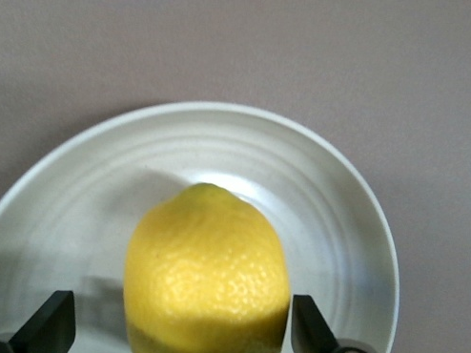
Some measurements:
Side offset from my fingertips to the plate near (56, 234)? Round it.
Left: 5 centimetres.
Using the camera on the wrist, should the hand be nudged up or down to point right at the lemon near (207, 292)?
Up.
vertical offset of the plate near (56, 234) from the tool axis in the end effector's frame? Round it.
Up: 4 centimetres.
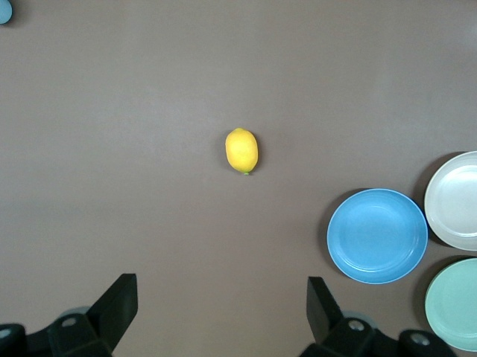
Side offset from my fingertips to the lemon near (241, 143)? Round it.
Right: 1 centimetre.
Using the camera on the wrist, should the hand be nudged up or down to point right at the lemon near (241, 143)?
Up.
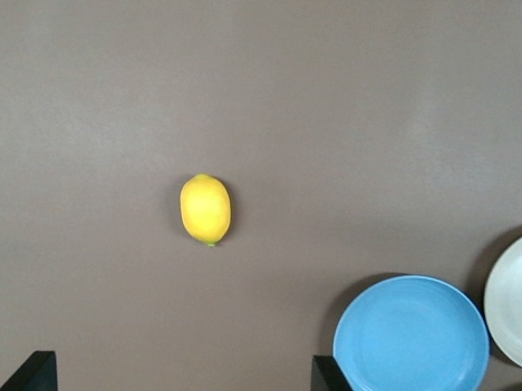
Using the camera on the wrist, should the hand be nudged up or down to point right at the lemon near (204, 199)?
Up.
